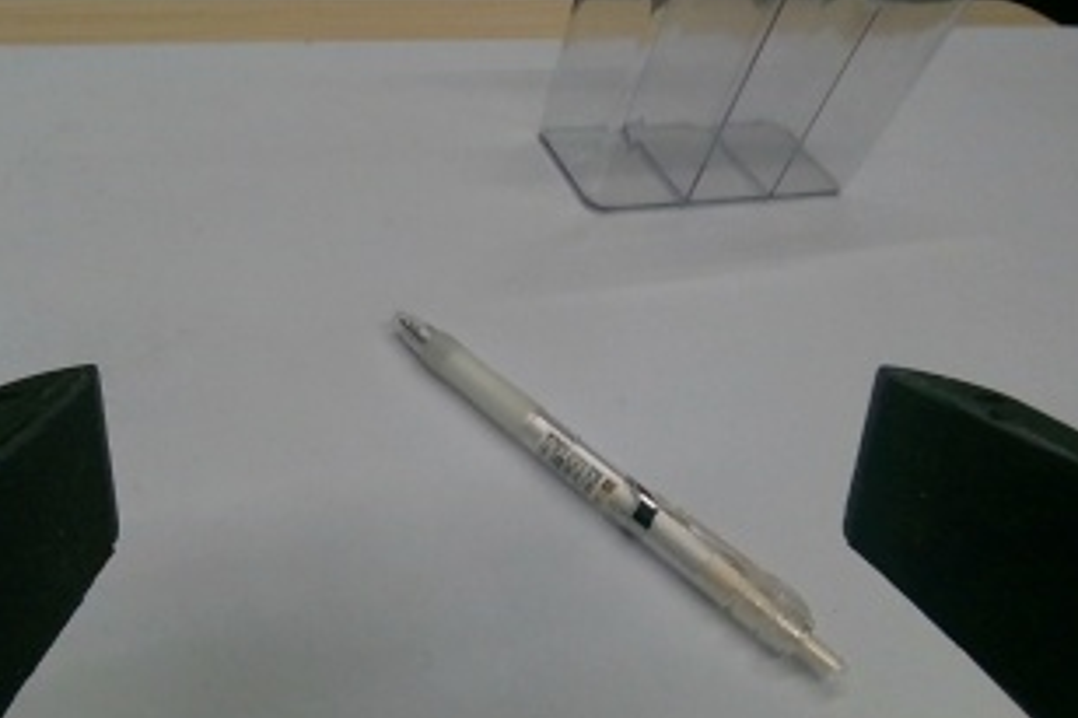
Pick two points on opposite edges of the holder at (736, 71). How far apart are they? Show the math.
Actual size ≈ 13.6 cm
Edge pixels: (551, 87), (908, 87)
Size in the image = 908 − 551 = 357 px
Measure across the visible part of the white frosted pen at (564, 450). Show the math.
Actual size ≈ 15.3 cm
Edge pixels: (395, 319), (843, 667)
Size in the image = √((843 − 395)² + (667 − 319)²) = 567 px
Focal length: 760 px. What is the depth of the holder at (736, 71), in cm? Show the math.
Distance from the camera = focal length × actual size ÷ size in the image = 760 × 13.6 ÷ 357 = 29.0 cm
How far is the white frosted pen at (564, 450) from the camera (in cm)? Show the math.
Distance from the camera = focal length × actual size ÷ size in the image = 760 × 15.3 ÷ 567 = 20.5 cm
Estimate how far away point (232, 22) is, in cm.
40.0
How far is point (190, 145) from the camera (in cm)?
29.1
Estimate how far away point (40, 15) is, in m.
0.379
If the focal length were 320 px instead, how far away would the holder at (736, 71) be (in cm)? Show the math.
Distance from the camera = focal length × actual size ÷ size in the image = 320 × 13.6 ÷ 357 = 12.2 cm
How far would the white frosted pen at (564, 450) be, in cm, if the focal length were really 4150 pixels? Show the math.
Distance from the camera = focal length × actual size ÷ size in the image = 4150 × 15.3 ÷ 567 = 112.0 cm
